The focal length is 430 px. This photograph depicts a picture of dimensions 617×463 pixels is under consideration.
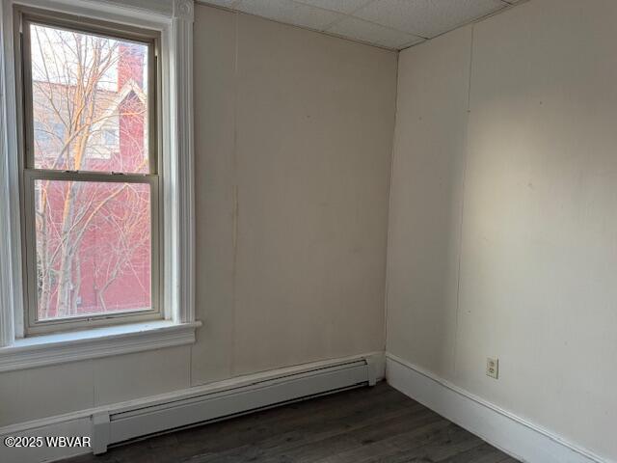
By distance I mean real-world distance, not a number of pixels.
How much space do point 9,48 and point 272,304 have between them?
6.41 feet

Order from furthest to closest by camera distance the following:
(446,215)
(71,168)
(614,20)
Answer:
1. (446,215)
2. (71,168)
3. (614,20)

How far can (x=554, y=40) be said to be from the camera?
85.7 inches

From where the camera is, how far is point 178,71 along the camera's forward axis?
7.84 ft

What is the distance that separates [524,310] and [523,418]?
0.59 m

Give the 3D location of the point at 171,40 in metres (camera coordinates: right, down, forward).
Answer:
(-0.76, -1.06, 2.40)

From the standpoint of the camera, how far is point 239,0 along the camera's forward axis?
241 cm

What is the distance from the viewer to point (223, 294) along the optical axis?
104 inches

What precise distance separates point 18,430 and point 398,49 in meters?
3.25

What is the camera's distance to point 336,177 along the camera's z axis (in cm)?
300

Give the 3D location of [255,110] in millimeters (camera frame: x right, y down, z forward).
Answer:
(-323, -745, 2668)

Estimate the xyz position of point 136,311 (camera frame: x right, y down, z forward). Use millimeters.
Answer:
(-996, 460, 2508)

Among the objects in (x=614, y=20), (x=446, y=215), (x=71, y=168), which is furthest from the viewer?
(x=446, y=215)

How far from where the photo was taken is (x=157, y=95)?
8.07 feet

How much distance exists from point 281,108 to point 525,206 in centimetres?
155

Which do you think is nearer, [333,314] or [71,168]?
[71,168]

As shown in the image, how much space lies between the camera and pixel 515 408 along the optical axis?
2.38 metres

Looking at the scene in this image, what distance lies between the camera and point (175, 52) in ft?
7.80

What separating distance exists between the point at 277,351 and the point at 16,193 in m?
1.74

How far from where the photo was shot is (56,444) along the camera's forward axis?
221 centimetres

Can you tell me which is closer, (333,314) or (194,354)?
(194,354)

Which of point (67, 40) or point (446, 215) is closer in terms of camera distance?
point (67, 40)

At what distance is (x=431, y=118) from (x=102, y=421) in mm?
2651
